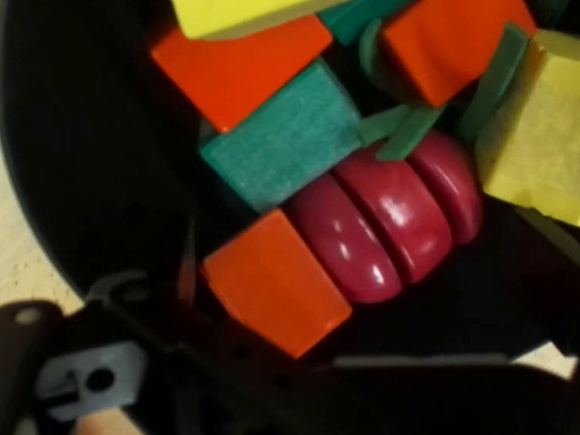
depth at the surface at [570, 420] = 74 millimeters.
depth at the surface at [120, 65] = 147 millimeters.
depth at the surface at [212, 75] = 146 millimeters.
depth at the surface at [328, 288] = 165 millimeters.
